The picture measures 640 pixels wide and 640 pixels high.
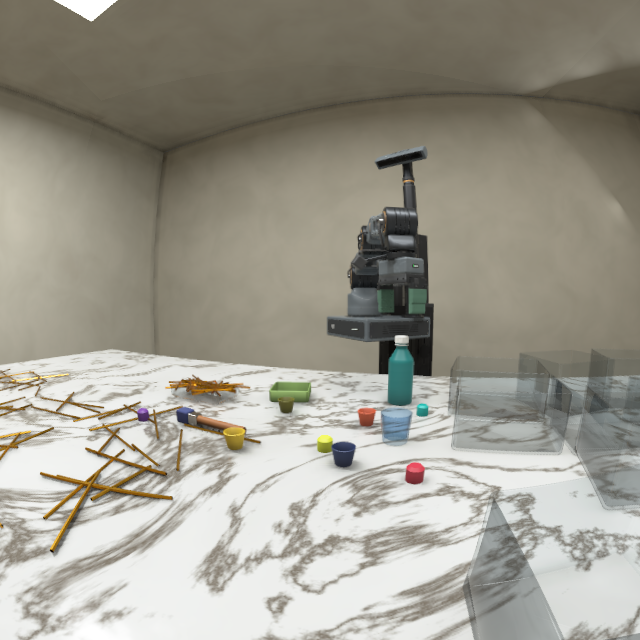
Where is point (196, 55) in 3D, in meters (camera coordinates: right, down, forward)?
(-0.790, -1.692, 1.481)

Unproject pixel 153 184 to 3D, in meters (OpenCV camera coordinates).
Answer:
(-1.669, -1.358, 2.761)

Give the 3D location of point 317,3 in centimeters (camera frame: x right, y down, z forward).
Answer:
(-1.3, -167.7, 113.4)

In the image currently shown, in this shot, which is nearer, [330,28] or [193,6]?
[193,6]

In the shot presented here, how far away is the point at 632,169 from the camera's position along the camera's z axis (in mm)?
1447

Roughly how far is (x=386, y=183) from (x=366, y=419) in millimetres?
1981

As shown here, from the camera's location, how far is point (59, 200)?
5.941 ft

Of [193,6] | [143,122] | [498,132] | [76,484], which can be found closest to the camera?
[76,484]

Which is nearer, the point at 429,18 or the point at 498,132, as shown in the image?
the point at 429,18

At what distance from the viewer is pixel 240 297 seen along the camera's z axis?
100.59 inches

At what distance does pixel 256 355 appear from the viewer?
2.53 m

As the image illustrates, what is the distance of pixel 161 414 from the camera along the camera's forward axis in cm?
59.1

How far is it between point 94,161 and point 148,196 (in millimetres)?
716

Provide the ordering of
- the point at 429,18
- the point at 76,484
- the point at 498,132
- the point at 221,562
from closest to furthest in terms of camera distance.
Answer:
1. the point at 221,562
2. the point at 76,484
3. the point at 429,18
4. the point at 498,132

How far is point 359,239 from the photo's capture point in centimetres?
100.8

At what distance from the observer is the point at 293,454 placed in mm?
453

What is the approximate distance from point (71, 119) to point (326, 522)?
3.10 m

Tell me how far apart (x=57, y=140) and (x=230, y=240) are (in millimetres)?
1755

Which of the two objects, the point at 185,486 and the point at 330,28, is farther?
the point at 330,28

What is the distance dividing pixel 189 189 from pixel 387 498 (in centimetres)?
306.3

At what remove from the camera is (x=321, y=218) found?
2.30 metres

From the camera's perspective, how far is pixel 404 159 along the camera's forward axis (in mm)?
1132

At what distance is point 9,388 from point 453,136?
2.73 m
